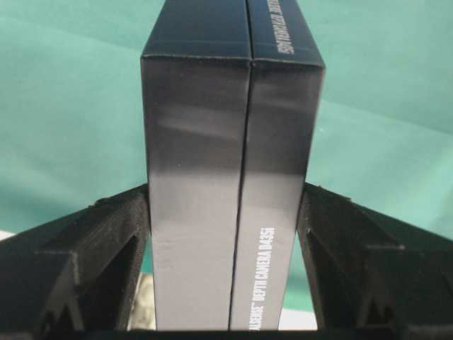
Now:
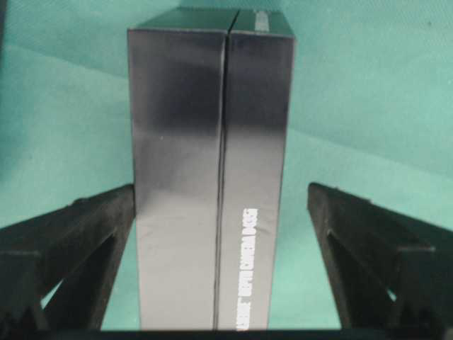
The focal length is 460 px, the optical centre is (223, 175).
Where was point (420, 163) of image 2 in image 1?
[333, 99]
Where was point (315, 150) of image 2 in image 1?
hidden
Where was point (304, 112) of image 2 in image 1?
hidden
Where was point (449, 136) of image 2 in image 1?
[347, 82]
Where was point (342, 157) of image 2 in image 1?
hidden
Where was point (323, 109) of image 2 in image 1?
hidden
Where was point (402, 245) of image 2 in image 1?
on the gripper
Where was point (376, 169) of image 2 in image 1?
hidden
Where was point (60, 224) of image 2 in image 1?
on the gripper
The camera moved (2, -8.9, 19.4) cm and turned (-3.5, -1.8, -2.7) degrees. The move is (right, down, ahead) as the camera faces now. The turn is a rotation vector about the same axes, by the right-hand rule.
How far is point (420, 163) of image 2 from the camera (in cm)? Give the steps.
Same point in image 1: (333, 99)
Lens distortion: small
Without the rotation = (333, 99) rotated by (3.5, 1.8, 2.7) degrees = (354, 75)
Disparity in y = 75 - 163 = -88 px
Pixels from centre = 75 - 175 = -100 px
Depth = (focal length * move down - pixels from centre * move ahead) / disparity = (460 * (-8.9) - (-100) * 19.4) / (-88) = (-4094 - (-1940)) / (-88) = -2154 / (-88) = 24.5 cm
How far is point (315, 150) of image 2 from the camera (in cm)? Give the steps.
Same point in image 1: hidden, so can't triangulate
Depth by eye ~ 24.7 cm
